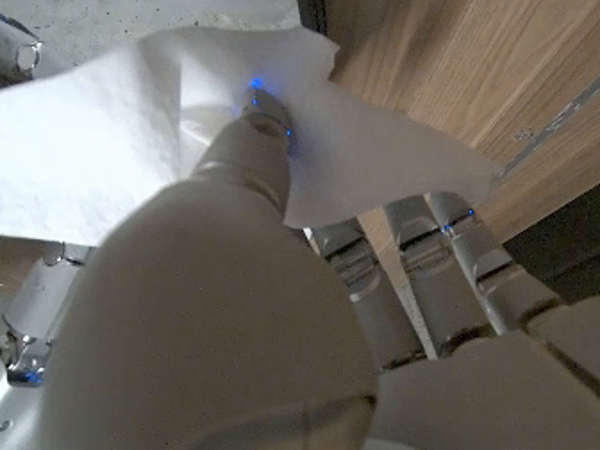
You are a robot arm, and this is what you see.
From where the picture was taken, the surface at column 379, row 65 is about 8.5 inches away.
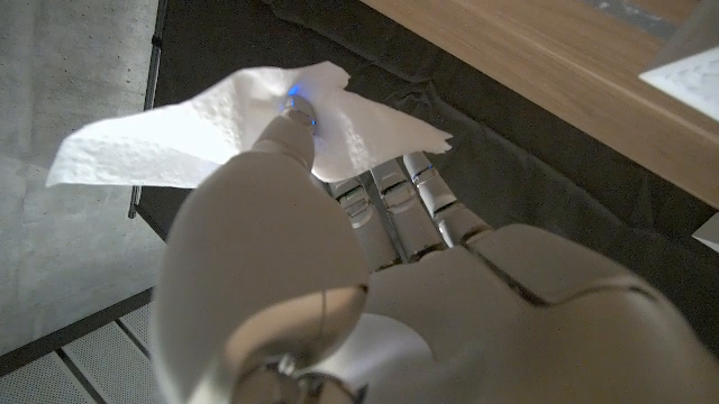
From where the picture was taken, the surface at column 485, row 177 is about 18.2 inches away.
